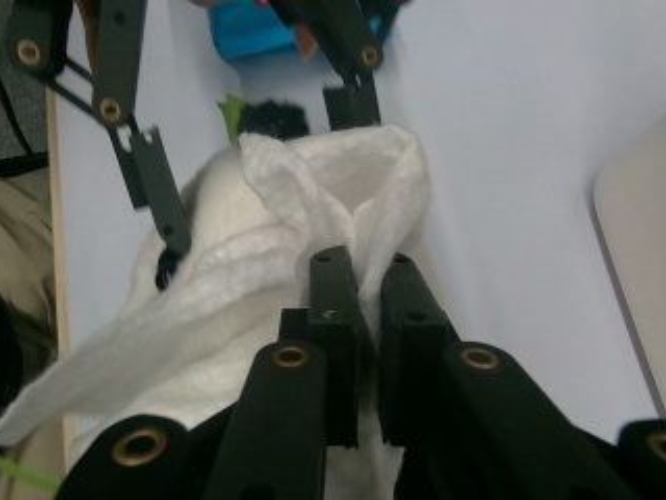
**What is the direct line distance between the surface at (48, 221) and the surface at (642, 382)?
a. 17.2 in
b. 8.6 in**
a

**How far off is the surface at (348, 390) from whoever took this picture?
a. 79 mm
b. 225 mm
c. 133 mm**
a

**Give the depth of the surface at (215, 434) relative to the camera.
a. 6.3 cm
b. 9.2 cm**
a

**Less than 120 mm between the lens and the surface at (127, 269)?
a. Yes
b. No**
b

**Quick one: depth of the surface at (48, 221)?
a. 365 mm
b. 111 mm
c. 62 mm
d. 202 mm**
a

